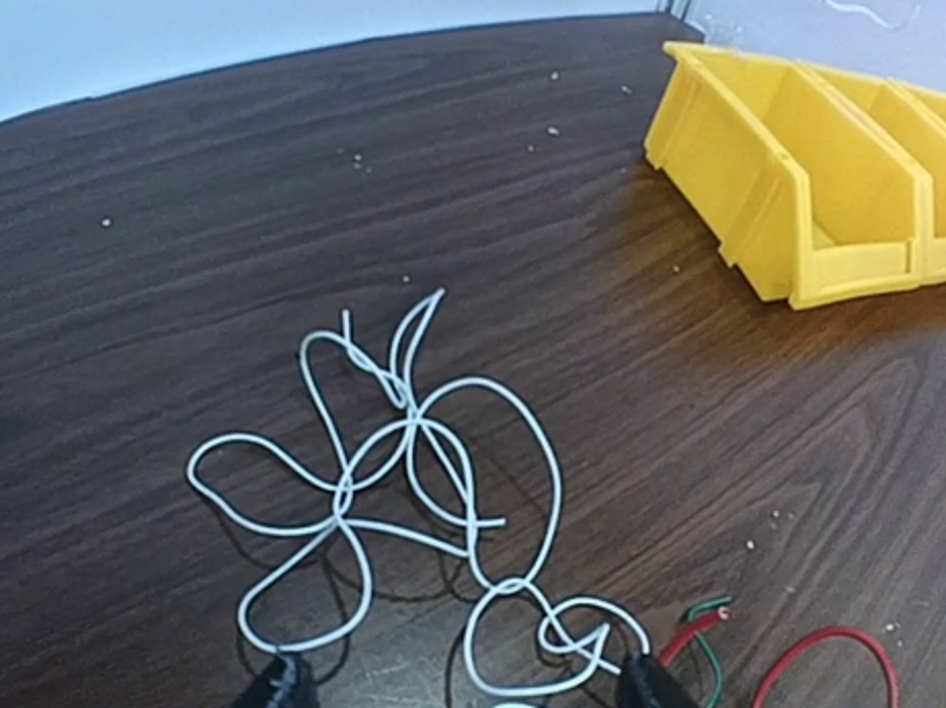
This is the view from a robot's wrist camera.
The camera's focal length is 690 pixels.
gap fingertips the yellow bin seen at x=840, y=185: 42.0 cm
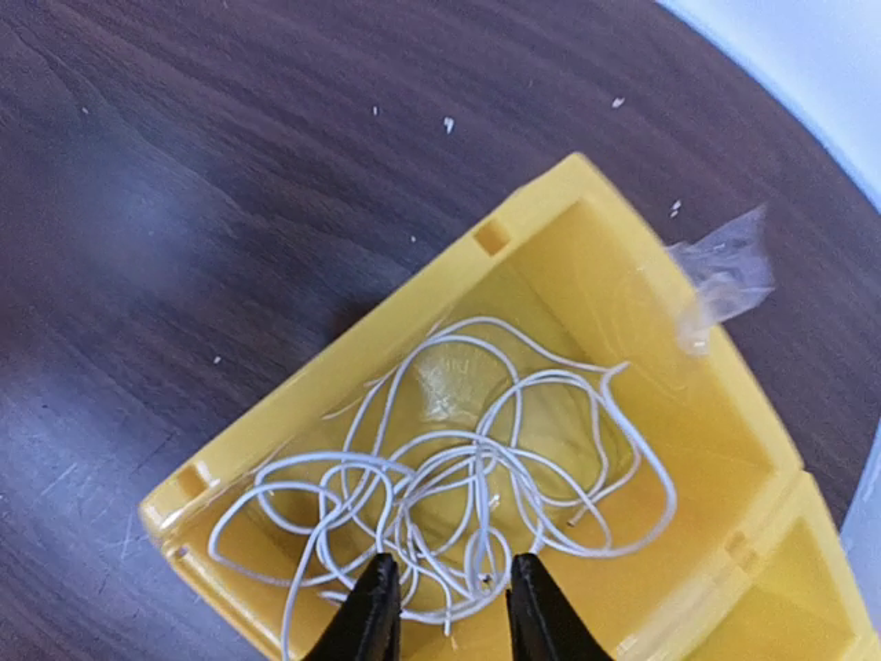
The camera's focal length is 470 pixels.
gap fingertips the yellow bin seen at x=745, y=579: 9.0 cm
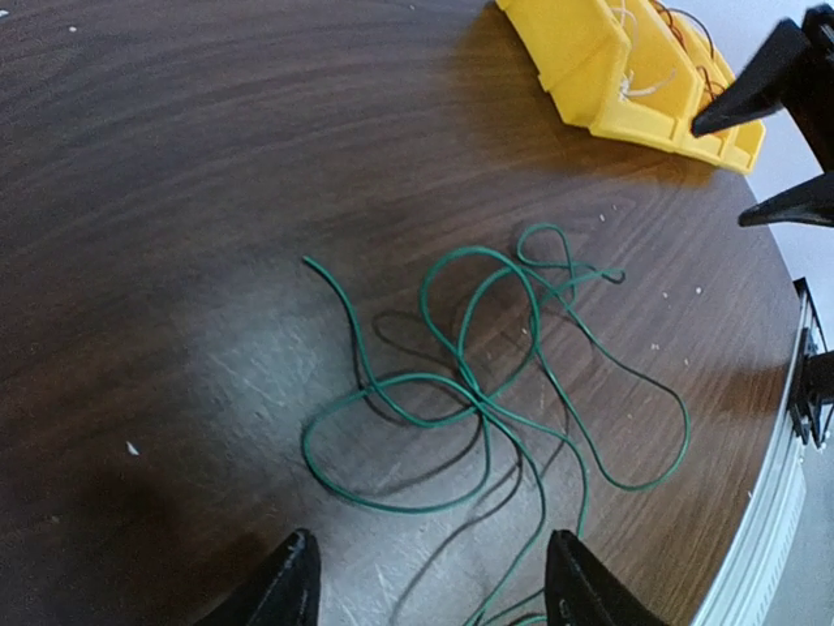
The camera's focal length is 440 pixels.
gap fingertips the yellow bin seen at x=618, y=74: 27.7 cm
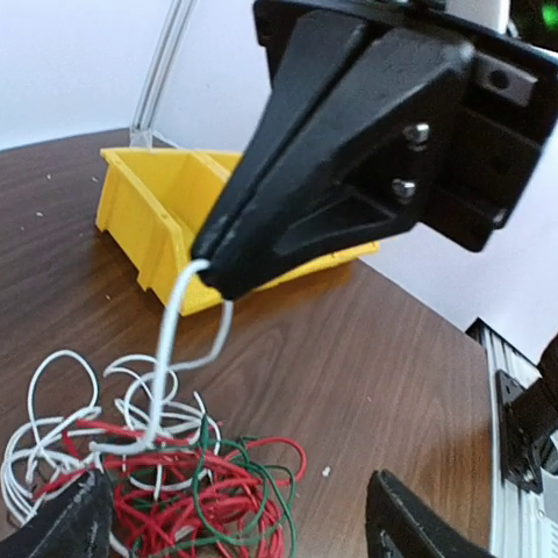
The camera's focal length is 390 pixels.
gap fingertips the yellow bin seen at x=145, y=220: 26.7 cm
